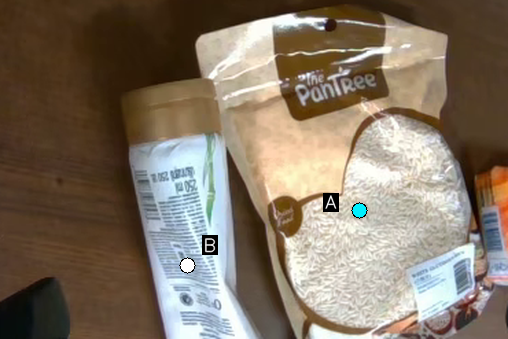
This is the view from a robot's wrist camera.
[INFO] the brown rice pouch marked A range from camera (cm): 27.5
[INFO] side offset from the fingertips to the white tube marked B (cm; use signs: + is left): 5.0
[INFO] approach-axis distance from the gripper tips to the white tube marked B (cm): 10.0
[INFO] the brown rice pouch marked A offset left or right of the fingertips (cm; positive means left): -4.3
